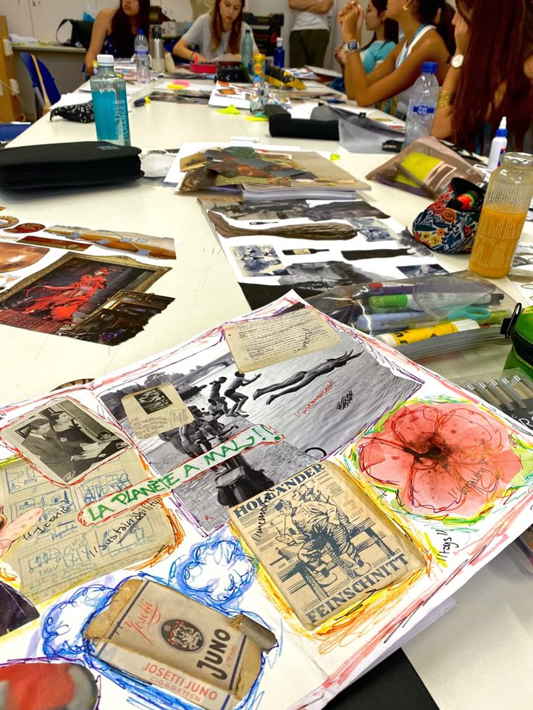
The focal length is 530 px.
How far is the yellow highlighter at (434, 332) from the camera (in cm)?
58.2
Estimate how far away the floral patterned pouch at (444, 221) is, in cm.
83.3
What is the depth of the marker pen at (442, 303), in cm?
63.8
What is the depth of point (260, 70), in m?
2.21
